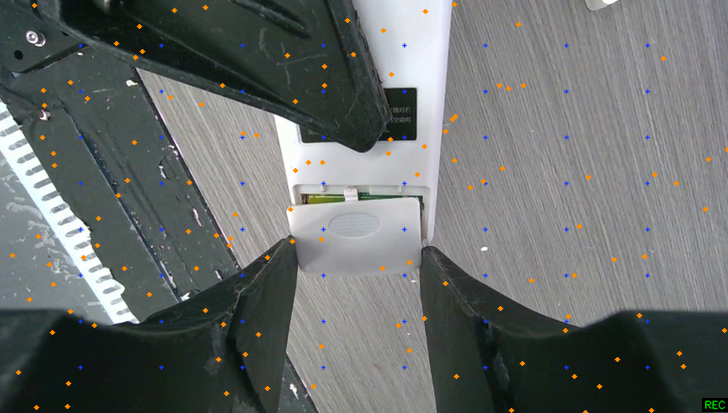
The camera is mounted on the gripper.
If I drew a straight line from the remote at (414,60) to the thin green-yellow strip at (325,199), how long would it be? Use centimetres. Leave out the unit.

6.0

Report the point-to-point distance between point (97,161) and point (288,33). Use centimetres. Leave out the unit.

26.9

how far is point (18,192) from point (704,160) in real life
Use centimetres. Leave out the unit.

52.7

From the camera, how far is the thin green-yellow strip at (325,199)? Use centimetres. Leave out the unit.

13.9

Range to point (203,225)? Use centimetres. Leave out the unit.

29.7

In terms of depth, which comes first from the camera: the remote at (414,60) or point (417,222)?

remote at (414,60)

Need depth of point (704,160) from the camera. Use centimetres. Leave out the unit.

27.2

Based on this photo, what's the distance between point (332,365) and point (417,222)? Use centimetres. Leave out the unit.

23.9

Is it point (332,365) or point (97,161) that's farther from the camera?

point (332,365)

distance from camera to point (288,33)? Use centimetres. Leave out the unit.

9.1

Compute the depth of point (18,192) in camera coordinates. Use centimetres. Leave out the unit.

29.2

